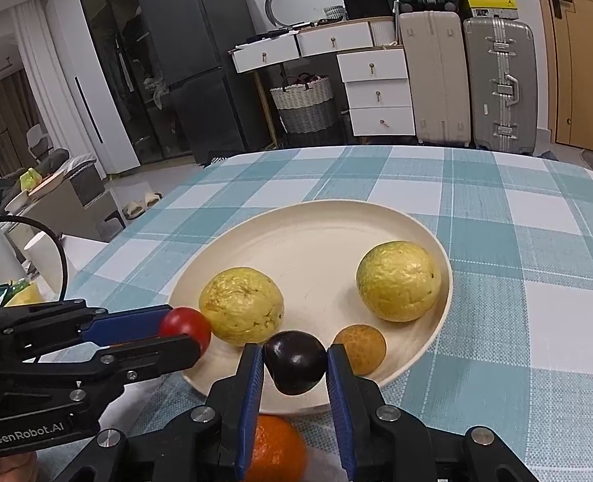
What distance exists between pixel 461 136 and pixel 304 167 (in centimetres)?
145.5

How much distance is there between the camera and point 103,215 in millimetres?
1580

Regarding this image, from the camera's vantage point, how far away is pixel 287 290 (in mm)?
247

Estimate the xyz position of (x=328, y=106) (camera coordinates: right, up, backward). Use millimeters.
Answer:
(198, 850, -1845)

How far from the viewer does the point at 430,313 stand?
18.2 centimetres

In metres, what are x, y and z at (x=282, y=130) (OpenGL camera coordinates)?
(-0.099, 0.787, -2.137)

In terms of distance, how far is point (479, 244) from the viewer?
0.25 meters

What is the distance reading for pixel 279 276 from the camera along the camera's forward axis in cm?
26.4

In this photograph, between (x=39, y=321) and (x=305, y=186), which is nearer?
(x=39, y=321)

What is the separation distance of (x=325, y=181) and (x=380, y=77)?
1.48m

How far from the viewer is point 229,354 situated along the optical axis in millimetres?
202

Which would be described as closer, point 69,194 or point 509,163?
point 509,163

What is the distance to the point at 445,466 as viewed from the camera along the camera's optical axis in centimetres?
5.8

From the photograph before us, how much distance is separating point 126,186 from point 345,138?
7.082 ft

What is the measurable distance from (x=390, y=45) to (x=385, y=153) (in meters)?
1.39

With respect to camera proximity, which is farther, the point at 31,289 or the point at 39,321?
the point at 31,289

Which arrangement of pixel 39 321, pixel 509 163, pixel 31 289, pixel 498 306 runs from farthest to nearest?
pixel 31 289, pixel 509 163, pixel 498 306, pixel 39 321

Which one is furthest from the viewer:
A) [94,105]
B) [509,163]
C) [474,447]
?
[94,105]

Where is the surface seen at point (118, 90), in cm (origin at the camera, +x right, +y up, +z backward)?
(-166.2, 148.8, -240.0)

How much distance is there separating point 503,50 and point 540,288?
5.080 ft

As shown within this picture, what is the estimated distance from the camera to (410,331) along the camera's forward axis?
18.5 centimetres

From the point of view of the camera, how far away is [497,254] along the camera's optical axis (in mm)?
231

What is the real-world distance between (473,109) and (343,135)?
855 mm
